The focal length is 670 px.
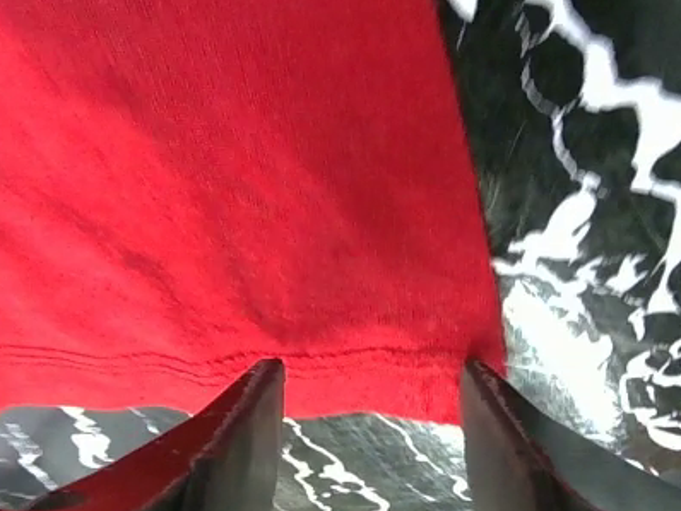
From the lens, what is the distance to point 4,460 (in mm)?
234

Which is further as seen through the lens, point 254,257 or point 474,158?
point 254,257

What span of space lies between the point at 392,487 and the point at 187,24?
0.477 feet

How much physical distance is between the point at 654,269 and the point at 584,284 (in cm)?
1.4

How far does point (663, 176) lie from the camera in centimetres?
11.4

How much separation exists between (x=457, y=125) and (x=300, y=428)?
105 millimetres

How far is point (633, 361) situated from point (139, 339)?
0.12 metres

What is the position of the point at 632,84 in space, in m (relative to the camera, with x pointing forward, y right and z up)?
(0.105, 0.046, 0.027)

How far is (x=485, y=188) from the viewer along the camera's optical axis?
0.403 ft

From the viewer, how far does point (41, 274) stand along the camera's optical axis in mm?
155

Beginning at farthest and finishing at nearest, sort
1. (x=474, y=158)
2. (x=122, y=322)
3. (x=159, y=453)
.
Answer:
(x=122, y=322) → (x=474, y=158) → (x=159, y=453)

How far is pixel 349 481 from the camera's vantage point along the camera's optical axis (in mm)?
202

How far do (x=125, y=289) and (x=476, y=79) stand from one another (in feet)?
0.30

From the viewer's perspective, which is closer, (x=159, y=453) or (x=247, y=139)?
(x=159, y=453)

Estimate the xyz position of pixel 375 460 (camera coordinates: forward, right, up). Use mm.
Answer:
(191, 10, -60)

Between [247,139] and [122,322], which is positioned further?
[122,322]

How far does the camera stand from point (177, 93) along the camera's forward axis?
11.9 centimetres

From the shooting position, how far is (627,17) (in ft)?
0.32

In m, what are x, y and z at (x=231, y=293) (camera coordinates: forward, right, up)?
(0.149, -0.024, -0.008)

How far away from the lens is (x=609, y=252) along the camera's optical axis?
12.7cm

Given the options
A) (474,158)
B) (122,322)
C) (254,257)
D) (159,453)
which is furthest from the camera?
(122,322)

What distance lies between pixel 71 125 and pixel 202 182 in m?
0.03

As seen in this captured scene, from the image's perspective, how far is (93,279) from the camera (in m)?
0.15
